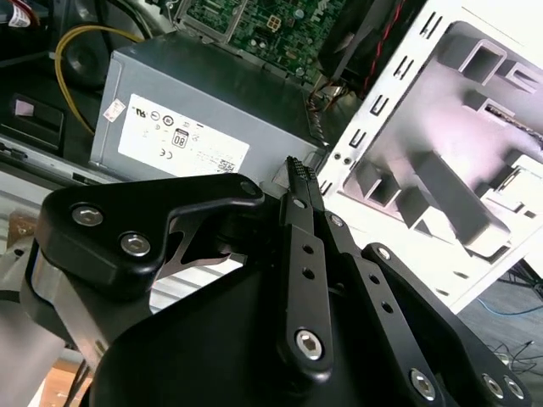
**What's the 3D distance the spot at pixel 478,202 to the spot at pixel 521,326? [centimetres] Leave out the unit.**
204.8

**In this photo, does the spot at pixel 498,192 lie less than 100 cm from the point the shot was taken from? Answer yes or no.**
yes

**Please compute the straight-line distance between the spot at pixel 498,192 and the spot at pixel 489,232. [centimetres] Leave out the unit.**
16.3

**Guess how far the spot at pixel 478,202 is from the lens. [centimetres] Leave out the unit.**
28.8

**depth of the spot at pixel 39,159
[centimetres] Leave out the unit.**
21.6

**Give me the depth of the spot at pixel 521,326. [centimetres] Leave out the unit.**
181.0

